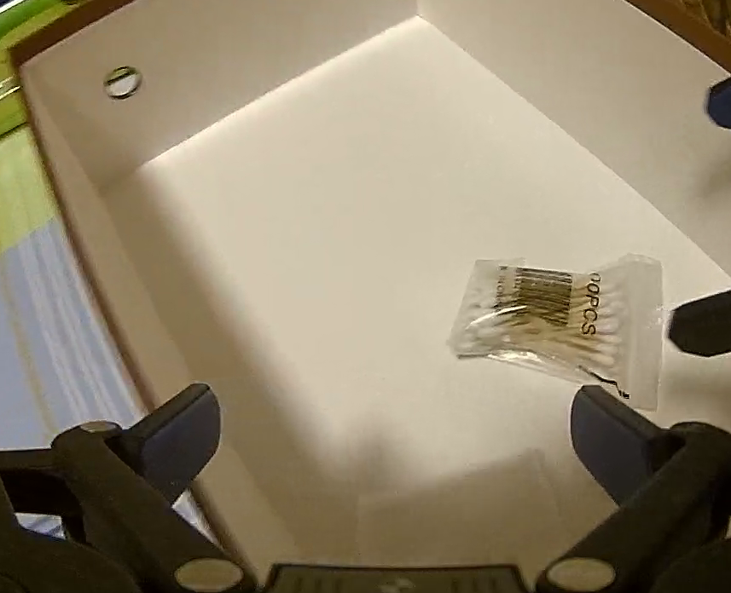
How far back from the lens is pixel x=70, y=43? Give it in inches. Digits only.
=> 11
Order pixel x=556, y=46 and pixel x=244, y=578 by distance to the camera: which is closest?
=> pixel x=244, y=578
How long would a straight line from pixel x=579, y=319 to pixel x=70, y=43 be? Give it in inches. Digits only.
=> 11
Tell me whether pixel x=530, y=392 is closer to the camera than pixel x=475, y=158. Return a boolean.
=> true
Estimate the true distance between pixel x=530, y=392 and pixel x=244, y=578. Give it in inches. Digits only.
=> 9
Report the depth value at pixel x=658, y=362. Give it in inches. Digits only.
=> 11
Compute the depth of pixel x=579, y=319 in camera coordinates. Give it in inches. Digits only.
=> 10
